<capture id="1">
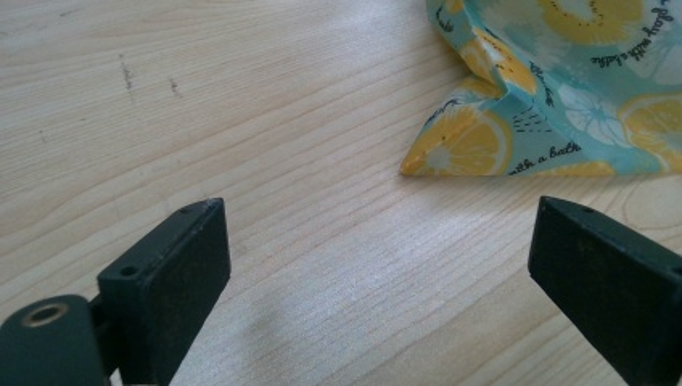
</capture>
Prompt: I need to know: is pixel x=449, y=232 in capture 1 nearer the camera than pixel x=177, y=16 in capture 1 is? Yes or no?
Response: Yes

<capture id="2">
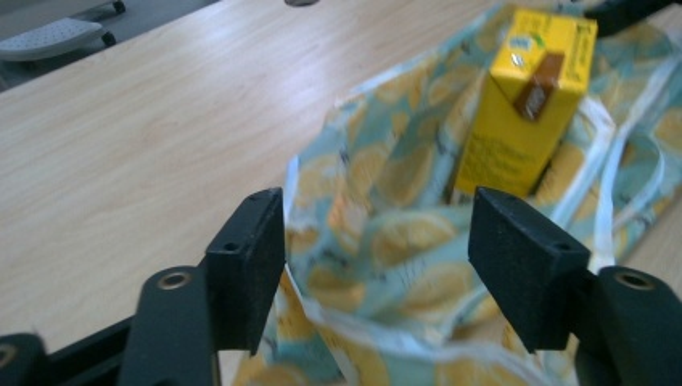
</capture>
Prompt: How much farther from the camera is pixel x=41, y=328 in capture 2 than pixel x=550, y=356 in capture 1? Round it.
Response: 9 cm

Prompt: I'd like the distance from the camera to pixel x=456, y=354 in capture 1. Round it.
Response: ~12 cm

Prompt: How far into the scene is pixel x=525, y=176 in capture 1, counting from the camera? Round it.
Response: ~16 cm

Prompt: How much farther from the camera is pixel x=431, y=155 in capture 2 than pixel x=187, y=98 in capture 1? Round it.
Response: 4 cm

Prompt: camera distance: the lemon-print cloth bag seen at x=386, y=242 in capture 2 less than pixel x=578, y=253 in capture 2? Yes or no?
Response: No

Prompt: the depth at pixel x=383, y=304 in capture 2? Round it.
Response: ~16 cm

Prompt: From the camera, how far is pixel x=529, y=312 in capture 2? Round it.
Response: ~7 cm

